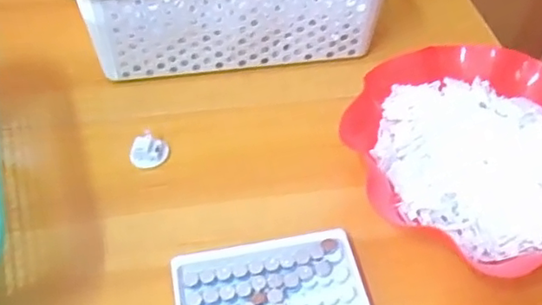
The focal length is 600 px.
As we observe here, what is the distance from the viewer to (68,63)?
0.62 metres

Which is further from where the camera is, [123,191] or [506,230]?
[123,191]

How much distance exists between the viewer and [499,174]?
47.5 cm

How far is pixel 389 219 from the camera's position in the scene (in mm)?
454

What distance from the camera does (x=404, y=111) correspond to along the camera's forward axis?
1.669ft

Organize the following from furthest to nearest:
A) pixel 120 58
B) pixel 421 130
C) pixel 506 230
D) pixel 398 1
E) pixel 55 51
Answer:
pixel 398 1 → pixel 55 51 → pixel 120 58 → pixel 421 130 → pixel 506 230

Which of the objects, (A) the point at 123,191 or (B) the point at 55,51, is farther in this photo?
(B) the point at 55,51

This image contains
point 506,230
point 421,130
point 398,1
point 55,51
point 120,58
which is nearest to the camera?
point 506,230

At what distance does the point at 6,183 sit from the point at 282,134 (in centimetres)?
23.7

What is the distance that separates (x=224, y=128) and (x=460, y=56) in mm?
221

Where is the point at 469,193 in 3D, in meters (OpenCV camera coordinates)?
(0.158, 0.033, 0.480)

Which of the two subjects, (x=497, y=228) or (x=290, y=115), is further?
(x=290, y=115)

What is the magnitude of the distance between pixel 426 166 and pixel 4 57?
17.46 inches

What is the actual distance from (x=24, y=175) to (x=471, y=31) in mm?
484

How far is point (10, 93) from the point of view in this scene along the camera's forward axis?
58.9cm

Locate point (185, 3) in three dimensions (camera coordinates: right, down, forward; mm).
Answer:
(-76, -133, 527)

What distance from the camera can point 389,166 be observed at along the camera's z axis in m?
0.49

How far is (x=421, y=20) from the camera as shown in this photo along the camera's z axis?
0.68 meters

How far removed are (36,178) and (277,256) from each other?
8.77 inches

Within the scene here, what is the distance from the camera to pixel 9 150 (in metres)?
0.54

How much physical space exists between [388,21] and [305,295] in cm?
37.1

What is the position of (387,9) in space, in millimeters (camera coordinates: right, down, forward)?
(137, -168, 696)

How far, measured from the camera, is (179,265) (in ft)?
1.45
